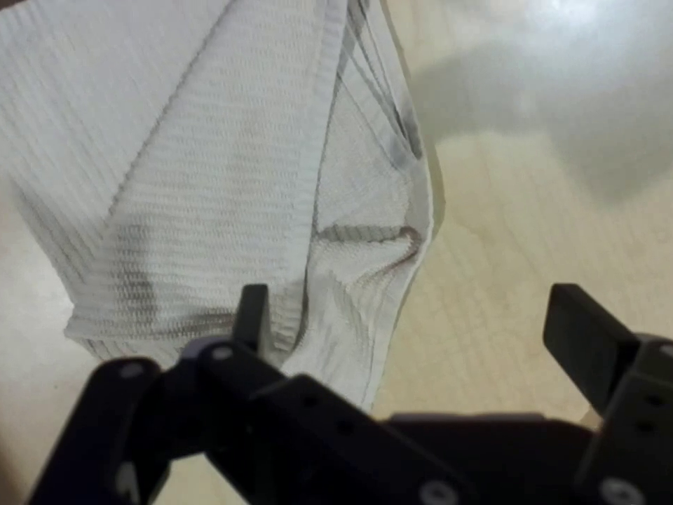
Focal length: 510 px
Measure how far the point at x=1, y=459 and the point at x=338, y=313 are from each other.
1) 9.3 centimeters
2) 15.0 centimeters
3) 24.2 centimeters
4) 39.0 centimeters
3

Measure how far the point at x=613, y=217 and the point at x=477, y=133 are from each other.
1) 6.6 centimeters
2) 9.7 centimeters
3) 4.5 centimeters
2

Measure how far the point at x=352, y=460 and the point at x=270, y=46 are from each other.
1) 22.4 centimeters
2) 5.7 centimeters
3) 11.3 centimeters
1

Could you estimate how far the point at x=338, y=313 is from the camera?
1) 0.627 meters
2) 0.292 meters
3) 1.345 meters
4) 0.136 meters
2

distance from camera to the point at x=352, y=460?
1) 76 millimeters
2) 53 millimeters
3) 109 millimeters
1

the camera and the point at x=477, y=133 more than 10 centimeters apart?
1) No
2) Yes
2

